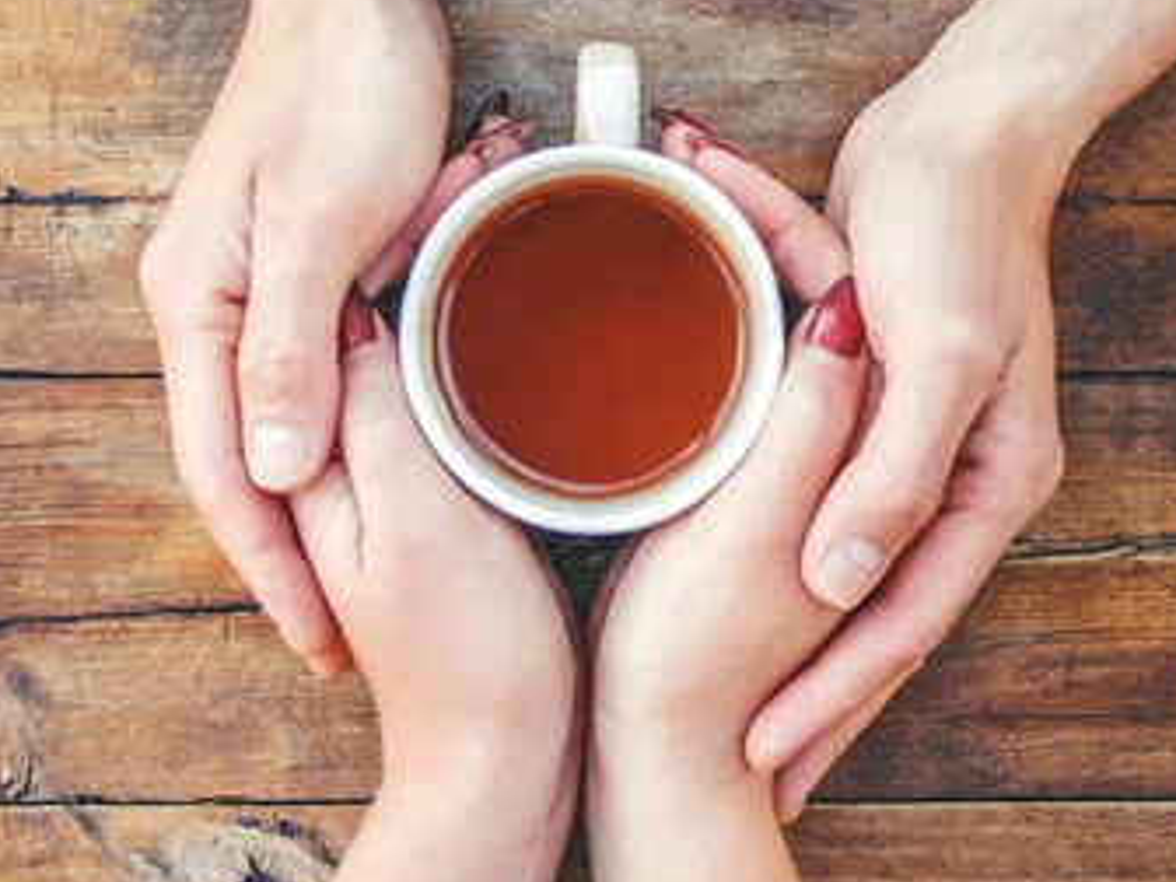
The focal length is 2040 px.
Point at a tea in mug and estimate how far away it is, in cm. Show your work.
Position in the image: (589, 337)
Edge pixels: (572, 495), (610, 180)
Apparent size = √((610 - 572)² + (495 - 180)²) = 317 px
Actual size ≈ 7.5 cm
Distance = focal length × actual size / apparent size = 2040 × 7.5 / 317 = 48.3 cm
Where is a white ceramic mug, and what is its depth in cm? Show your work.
Position in the image: (677, 194)
Edge pixels: (582, 533), (614, 43)
Apparent size = √((614 - 582)² + (533 - 43)²) = 491 px
Actual size ≈ 10.9 cm
Distance = focal length × actual size / apparent size = 2040 × 10.9 / 491 = 45.3 cm
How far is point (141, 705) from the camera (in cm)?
52.2
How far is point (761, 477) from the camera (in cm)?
45.8
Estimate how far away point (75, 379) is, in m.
0.521
